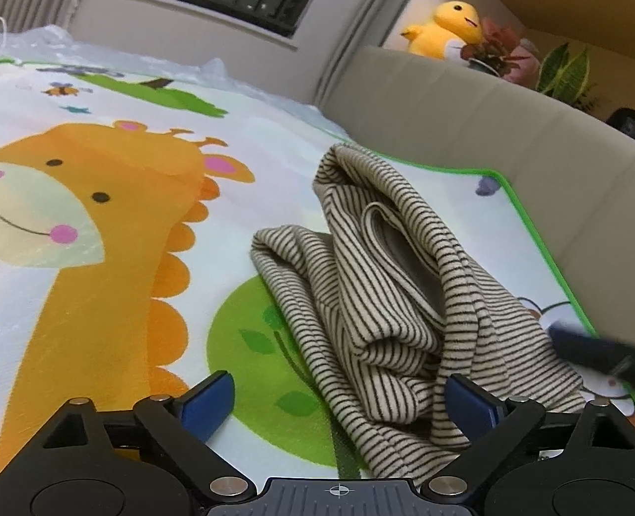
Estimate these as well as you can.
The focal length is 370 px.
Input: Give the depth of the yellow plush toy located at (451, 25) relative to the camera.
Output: 102.8 centimeters
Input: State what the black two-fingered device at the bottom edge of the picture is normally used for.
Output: It is used for gripping and picking up objects.
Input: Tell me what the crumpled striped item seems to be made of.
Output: It seems to be made of soft knitted or woven fabric.
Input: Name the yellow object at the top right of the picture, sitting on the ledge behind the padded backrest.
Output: A toy duck or chick
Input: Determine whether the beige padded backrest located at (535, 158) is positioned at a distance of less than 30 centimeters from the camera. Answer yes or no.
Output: No
